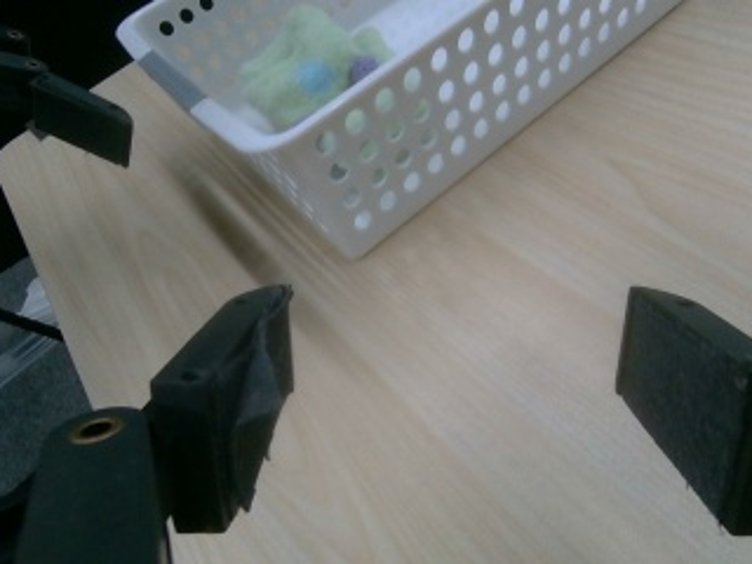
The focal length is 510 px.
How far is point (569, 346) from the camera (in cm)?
19.5
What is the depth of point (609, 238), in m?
0.217
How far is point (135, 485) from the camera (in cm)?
5.5
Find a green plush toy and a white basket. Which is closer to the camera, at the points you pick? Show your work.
Green plush toy: at (316, 59), depth ≈ 26.4 cm
White basket: at (494, 57), depth ≈ 22.4 cm
Comparison: 22.4 < 26.4
Closer: white basket
